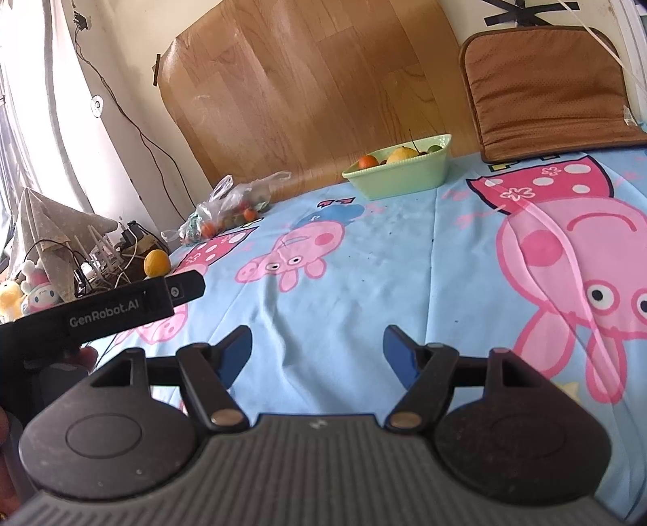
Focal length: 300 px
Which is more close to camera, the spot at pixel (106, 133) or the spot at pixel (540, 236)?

The spot at pixel (540, 236)

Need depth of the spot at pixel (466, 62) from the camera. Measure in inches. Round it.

Roughly 17 inches

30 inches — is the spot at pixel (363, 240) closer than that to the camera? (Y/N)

Y

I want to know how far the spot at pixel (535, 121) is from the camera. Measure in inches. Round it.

Roughly 17 inches

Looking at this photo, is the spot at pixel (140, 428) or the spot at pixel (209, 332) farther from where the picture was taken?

The spot at pixel (209, 332)

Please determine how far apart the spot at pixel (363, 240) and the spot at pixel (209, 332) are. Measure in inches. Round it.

Roughly 8 inches

